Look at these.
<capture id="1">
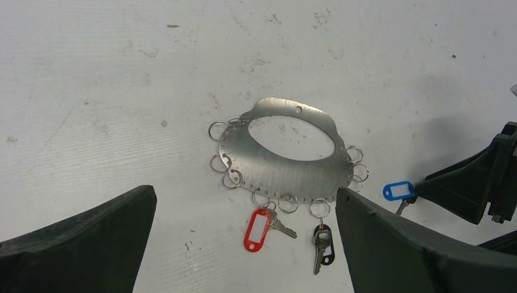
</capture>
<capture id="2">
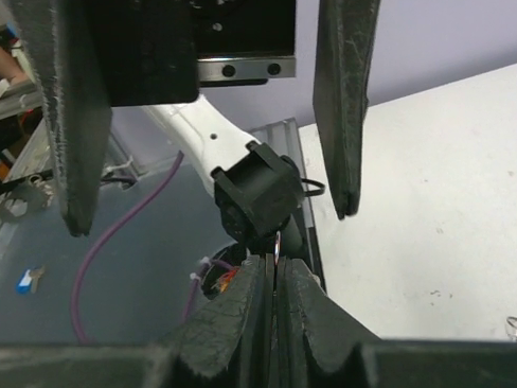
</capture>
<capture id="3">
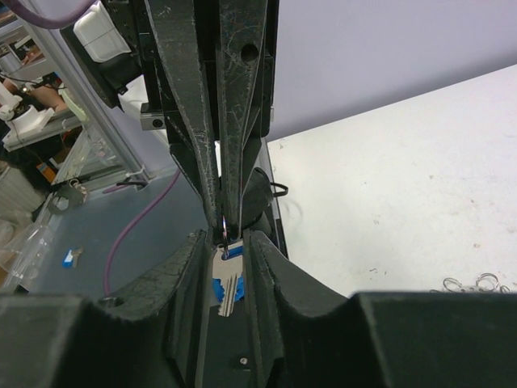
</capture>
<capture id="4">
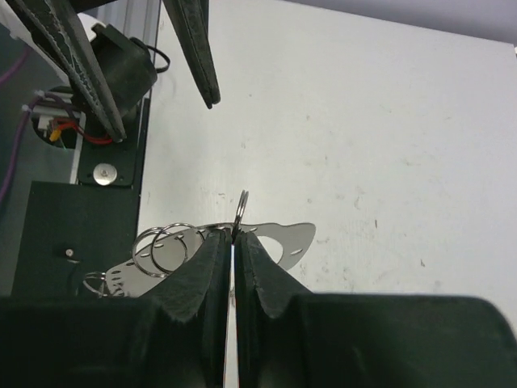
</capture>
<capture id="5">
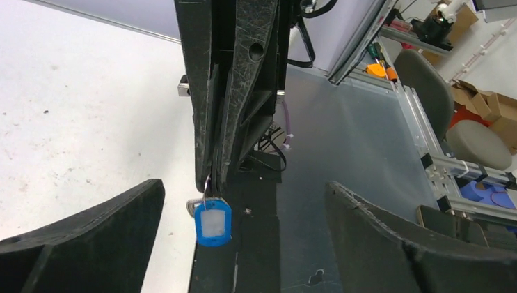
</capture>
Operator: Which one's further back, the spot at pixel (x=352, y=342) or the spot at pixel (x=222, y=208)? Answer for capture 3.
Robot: the spot at pixel (x=222, y=208)
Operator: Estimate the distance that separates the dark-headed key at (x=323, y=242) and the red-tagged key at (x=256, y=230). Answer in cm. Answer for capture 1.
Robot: 8.3 centimetres
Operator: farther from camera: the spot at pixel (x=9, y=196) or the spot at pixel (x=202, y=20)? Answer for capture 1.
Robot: the spot at pixel (x=202, y=20)
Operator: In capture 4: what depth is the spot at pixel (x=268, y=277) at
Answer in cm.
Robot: 9.3 centimetres
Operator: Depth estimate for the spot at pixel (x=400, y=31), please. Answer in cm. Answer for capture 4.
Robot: 67.1 centimetres
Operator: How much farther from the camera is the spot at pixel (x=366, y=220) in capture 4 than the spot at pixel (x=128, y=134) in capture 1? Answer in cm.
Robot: 23.0 centimetres
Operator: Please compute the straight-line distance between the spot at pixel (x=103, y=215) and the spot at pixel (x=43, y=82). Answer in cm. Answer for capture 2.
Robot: 63.7 centimetres
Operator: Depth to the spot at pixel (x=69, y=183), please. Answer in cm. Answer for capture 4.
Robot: 43.4 centimetres
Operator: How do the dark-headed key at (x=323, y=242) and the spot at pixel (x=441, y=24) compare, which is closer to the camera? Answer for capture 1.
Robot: the dark-headed key at (x=323, y=242)
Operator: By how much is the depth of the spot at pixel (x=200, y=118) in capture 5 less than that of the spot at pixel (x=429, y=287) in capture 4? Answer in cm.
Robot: 36.8 centimetres
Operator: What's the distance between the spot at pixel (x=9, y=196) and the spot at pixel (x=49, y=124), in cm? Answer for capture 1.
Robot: 7.4 centimetres
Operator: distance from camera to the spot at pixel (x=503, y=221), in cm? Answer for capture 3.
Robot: 47.4 centimetres
